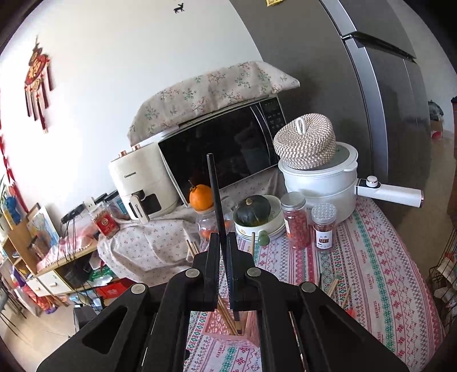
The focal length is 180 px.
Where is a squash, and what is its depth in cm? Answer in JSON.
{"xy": [253, 211], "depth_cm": 47.7}
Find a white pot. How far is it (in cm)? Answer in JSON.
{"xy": [334, 182], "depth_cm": 34.8}
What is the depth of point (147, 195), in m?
0.633
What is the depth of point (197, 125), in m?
0.528
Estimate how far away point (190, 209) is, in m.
0.662
